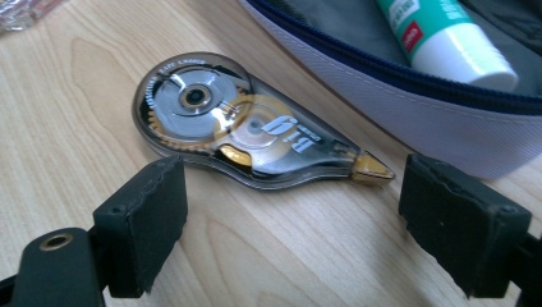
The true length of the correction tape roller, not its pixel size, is 0.104 m.
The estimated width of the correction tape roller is 0.040 m.
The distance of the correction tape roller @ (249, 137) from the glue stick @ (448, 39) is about 0.080 m.
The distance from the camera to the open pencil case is 0.096 m.
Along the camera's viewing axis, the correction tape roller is 0.101 m out.
